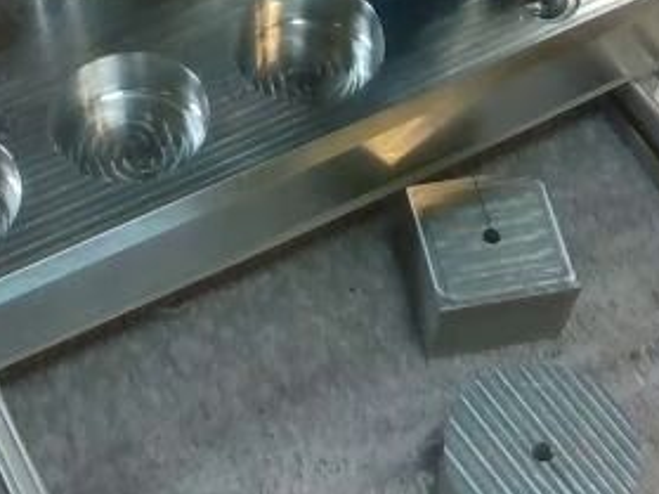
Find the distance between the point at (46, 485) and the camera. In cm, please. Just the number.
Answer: 37.9
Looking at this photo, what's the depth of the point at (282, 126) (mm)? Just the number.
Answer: 370
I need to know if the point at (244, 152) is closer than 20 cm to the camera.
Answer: No
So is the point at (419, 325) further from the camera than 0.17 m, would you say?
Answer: Yes
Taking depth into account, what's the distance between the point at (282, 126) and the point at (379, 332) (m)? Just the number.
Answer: 0.069
